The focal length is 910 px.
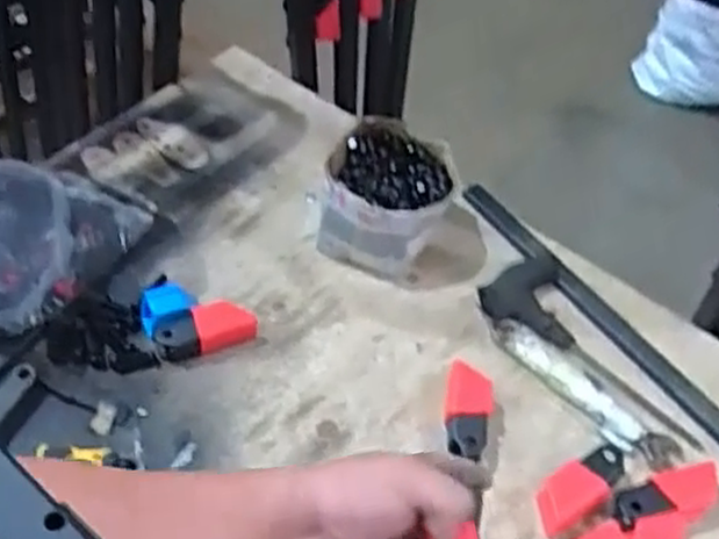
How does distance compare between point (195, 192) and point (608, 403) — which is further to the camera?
point (195, 192)

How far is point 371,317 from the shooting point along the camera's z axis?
81.0cm

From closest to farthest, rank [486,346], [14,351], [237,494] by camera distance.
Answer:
[237,494] < [14,351] < [486,346]

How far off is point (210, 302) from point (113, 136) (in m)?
0.247

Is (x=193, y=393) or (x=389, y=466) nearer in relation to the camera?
(x=389, y=466)

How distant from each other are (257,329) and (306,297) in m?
0.070

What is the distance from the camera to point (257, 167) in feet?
3.016

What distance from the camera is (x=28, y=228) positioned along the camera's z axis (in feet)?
2.506

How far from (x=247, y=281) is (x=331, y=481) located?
14.31 inches

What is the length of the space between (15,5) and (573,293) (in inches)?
53.62

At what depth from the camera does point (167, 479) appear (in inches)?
18.89

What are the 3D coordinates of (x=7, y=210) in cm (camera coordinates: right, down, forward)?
(-31.8, -5.4, 78.6)

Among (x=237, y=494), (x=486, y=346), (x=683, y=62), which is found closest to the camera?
(x=237, y=494)

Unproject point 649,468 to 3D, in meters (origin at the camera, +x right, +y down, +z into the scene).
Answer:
(0.219, 0.155, 0.737)

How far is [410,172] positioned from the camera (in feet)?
2.824

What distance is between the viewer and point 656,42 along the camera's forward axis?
246.6cm

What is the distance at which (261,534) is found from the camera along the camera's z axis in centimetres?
49.0

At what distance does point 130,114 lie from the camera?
37.27 inches

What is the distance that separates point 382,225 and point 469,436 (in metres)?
0.202

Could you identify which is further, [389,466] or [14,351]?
[14,351]

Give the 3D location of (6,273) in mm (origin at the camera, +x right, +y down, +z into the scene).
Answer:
(-289, 2, 710)

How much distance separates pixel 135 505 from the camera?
477mm

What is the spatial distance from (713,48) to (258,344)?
6.241ft
